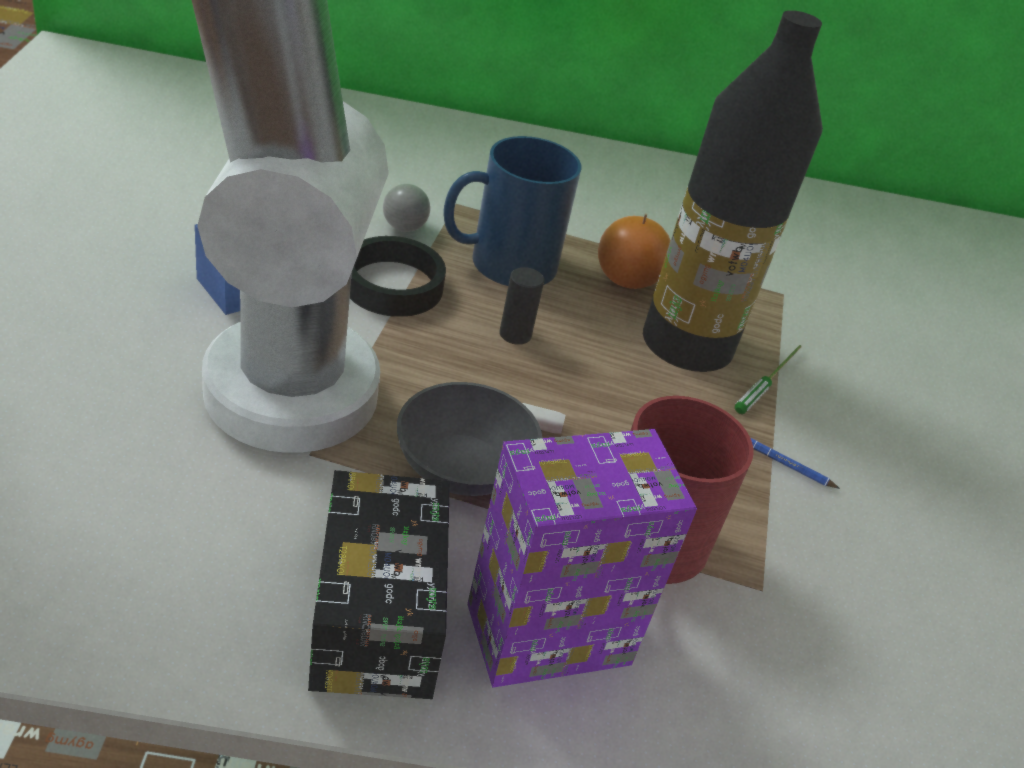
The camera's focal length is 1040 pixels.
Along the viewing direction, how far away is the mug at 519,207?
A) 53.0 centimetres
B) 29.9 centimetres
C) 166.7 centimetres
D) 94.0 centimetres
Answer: D
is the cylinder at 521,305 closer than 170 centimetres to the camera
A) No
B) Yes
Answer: B
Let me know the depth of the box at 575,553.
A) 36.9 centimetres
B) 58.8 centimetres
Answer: B
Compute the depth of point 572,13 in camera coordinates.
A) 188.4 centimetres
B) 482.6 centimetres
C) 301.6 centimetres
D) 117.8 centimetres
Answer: D
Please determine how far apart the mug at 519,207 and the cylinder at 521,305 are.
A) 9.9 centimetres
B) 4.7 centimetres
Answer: A
